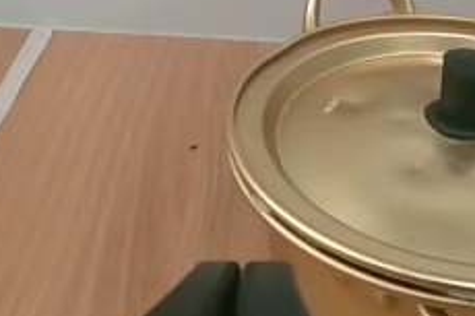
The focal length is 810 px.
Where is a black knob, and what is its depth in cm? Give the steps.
Position in the image: (465, 93)
Opposite edges: (461, 140), (469, 49)
Size in pixels = √((469 - 461)² + (140 - 49)²) = 91 px
True size ≈ 3.2 cm
Distance = focal length × true size / size in pixels = 810 × 3.2 / 91 = 28.5 cm
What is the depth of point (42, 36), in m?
0.483
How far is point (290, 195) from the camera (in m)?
0.252
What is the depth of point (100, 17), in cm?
48.7
